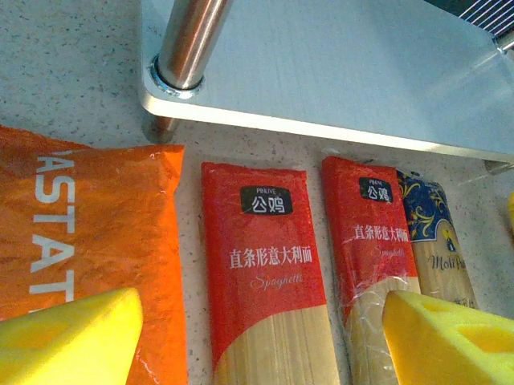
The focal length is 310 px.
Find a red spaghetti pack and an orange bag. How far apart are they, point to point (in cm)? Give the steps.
Red spaghetti pack: at (270, 326), depth ≈ 19.2 cm
Orange bag: at (88, 224), depth ≈ 14.4 cm
Difference across the image ≈ 11.0 cm
Depth difference = 19.2 − 14.4 = 4.8 cm
Total distance = √(difference across the image² + depth difference²) = √(11.0² + 4.8²) = 12.0 cm
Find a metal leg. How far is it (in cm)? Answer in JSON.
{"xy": [197, 20], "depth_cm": 13.6}
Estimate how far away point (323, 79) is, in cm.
23.5
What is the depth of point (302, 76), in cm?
22.5
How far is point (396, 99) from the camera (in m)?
0.272
